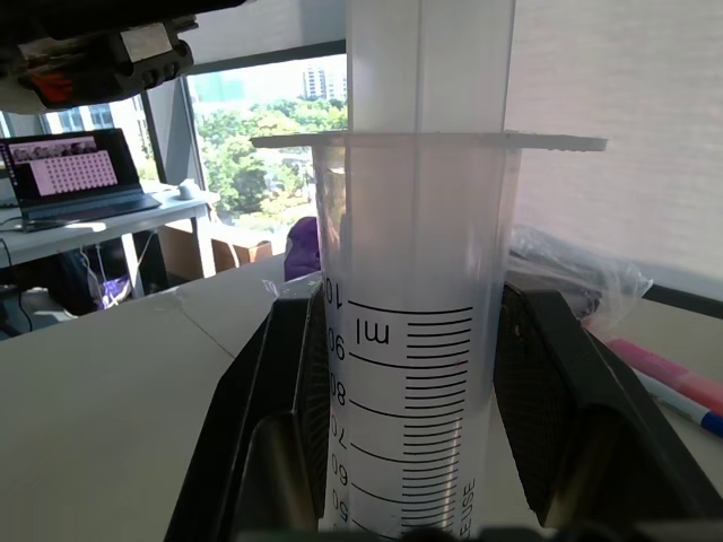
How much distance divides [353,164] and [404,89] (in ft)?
0.047

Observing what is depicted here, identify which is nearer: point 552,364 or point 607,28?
point 552,364

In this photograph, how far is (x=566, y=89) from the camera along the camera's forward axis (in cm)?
67.9

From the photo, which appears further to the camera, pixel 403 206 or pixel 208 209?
pixel 208 209

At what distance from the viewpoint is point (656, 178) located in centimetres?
62.8

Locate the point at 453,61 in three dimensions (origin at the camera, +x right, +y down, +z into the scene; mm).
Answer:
(15, -32, 69)

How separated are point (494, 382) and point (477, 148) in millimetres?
46

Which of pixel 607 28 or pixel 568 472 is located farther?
pixel 607 28

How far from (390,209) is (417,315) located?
0.73 inches

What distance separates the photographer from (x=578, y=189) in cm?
72.1

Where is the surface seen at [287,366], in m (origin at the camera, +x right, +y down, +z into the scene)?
(-0.010, 0.014, 0.066)

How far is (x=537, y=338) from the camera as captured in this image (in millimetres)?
70

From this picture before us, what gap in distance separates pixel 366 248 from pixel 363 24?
3.6 cm

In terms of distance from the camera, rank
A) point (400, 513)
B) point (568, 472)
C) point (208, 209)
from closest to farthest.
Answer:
point (568, 472) → point (400, 513) → point (208, 209)

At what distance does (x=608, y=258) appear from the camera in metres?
0.458

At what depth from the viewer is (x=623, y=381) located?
0.204 ft

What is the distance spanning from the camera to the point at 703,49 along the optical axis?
521 mm

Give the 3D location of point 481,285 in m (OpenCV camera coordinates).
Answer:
(0.021, 0.002, 0.076)

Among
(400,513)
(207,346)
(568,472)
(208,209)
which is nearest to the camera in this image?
(568,472)

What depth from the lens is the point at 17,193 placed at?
1.144 m

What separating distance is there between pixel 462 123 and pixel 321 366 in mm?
48

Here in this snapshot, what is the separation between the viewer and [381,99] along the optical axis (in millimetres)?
73

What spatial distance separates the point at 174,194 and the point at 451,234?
135.6 centimetres
